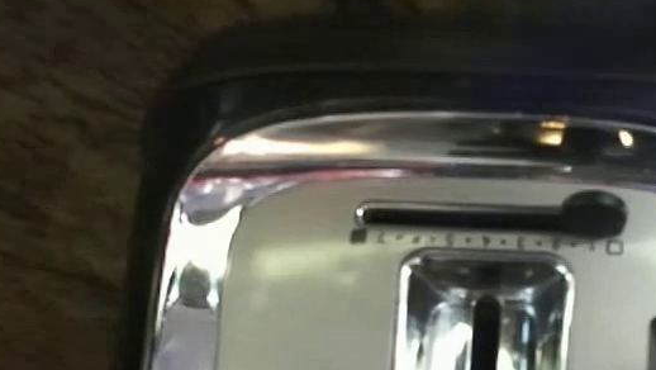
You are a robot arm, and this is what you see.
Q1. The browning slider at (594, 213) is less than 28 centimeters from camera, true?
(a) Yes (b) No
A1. a

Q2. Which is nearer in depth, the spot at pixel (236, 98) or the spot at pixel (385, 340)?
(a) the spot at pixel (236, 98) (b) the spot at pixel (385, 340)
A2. b

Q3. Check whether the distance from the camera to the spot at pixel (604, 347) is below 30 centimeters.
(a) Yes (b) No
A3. a

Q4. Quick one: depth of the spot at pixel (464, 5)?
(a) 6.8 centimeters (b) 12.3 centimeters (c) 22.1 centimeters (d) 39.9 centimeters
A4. c

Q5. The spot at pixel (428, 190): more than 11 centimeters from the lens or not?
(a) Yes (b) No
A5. a

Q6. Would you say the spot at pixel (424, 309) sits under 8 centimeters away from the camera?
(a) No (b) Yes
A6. a

